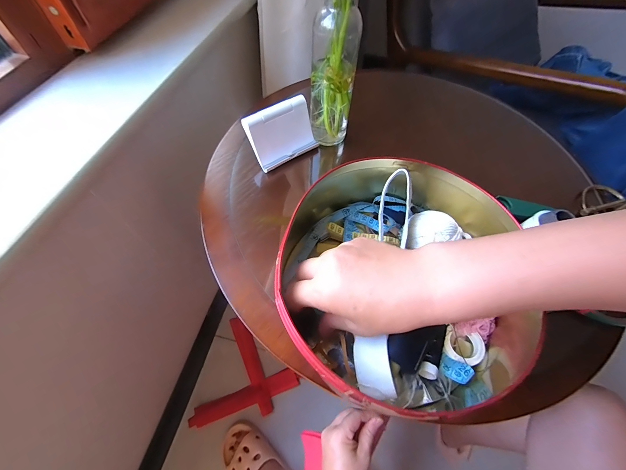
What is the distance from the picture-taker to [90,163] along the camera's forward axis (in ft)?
1.098

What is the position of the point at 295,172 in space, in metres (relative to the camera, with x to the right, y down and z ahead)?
(-0.027, -0.096, 0.420)

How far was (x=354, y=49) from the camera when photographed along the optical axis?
0.338 m

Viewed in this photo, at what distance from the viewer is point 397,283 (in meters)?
0.178

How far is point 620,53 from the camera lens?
35.21 inches

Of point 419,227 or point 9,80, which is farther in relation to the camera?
point 9,80

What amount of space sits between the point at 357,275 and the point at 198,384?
76.6cm

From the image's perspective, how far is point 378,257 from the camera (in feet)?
0.641

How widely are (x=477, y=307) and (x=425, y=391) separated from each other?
0.118 metres

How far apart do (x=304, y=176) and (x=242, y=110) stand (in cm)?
36.8

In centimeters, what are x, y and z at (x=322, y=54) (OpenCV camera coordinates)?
(1.1, -21.8, 33.1)

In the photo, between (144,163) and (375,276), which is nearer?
(375,276)

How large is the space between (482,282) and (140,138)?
19.07 inches

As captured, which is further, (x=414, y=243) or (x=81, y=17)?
(x=81, y=17)

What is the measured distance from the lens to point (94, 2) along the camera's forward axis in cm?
38.1

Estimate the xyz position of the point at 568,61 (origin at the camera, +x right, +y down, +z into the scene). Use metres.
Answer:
(0.612, -0.416, 0.658)

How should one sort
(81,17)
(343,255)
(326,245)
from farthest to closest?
(81,17) > (326,245) > (343,255)

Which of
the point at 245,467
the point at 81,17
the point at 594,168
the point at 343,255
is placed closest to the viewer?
the point at 343,255

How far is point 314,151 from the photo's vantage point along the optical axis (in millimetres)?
428

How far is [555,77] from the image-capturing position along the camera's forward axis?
539 millimetres

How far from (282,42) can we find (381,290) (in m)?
0.604

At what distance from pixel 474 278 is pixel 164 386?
2.481 feet

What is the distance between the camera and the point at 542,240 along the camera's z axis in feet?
0.529
